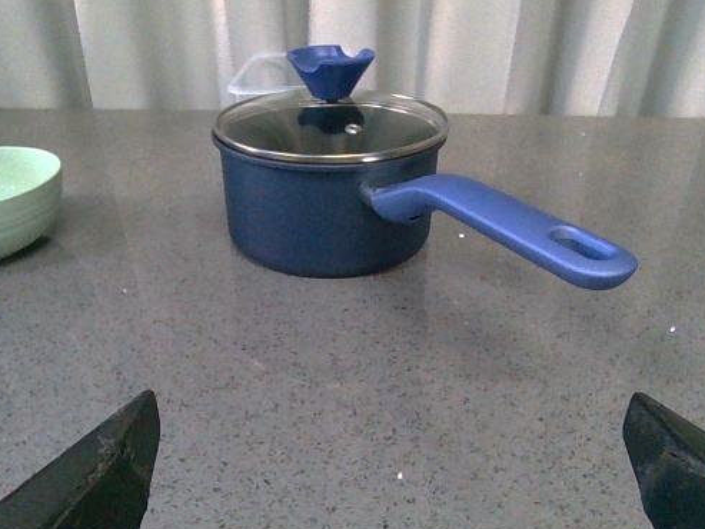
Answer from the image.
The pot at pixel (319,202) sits 36 cm from the camera.
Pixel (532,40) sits 75 cm from the camera.
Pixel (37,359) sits 31 cm from the camera.
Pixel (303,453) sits 26 cm from the camera.
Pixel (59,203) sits 43 cm from the camera.
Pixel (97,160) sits 61 cm from the camera.
